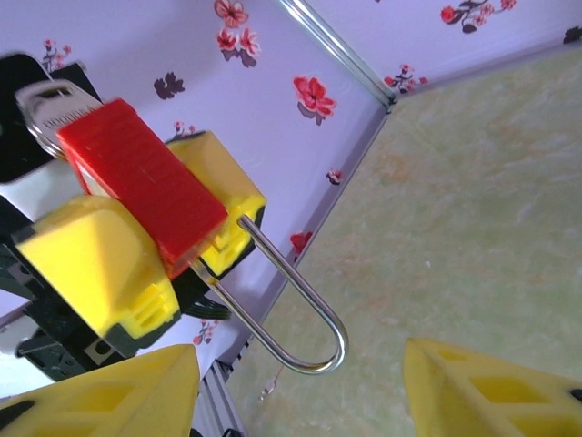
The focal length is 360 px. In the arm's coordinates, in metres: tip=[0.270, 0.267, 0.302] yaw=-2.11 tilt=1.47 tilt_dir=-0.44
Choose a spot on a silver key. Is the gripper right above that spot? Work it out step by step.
Silver key: pixel (41, 100)
Spot straight below the gripper: below the picture
Error right in the picture ~ -0.033 m
Error up in the picture ~ 0.082 m
Picture right, in the arm's axes = (cos(yaw), sin(yaw)) = (cos(-2.11), sin(-2.11)) = (-0.513, -0.858)
Picture up, in the arm's axes = (-sin(yaw), cos(yaw)) = (0.858, -0.513)
Move = error right * picture right + error up * picture up = -0.033 * (-0.513, -0.858) + 0.082 * (0.858, -0.513) = (0.087, -0.014) m
Target = tip + move = (0.270, 0.267) + (0.087, -0.014) = (0.357, 0.253) m
Length of the move = sqrt(0.087**2 + (-0.014)**2) = 0.088 m
Lined up (within 0.02 m)? 0.088 >= 0.02, so no
